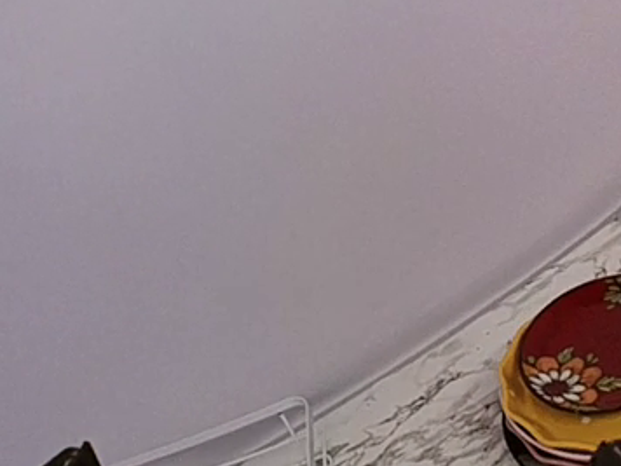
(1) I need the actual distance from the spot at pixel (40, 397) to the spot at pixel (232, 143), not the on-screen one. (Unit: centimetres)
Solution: The distance is about 36.0 centimetres.
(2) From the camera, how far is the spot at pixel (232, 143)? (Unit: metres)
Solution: 0.589 metres or so.
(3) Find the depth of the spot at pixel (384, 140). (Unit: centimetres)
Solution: Maybe 62.5 centimetres.
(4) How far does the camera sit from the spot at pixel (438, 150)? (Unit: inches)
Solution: I'd estimate 25.3 inches.
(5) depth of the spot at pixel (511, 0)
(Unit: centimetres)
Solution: The camera is 61.9 centimetres from the spot at pixel (511, 0).
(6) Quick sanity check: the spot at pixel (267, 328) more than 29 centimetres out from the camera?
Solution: yes
